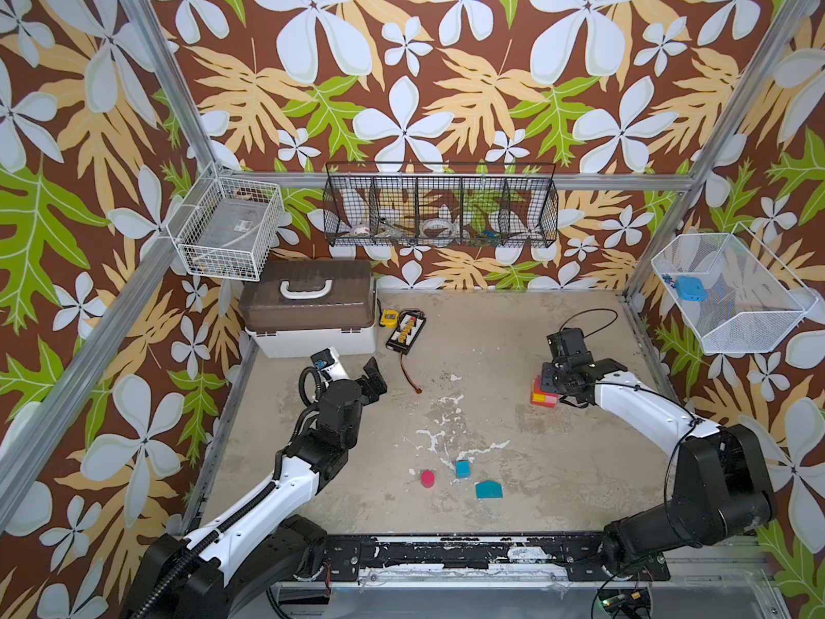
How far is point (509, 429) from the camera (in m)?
0.94
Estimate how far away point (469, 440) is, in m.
0.92
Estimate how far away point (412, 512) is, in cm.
81.8
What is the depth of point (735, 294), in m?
0.83
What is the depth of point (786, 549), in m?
0.72
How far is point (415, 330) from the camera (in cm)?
111.1
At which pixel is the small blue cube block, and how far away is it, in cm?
(464, 469), 86.9 cm
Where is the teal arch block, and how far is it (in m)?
(485, 489), 0.851 m
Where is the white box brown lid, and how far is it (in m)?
(339, 303), 0.890 m
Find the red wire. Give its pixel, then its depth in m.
(418, 389), 1.000 m
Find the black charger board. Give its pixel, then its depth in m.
(412, 321), 1.127 m
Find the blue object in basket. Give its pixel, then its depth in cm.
(692, 288), 87.4 cm
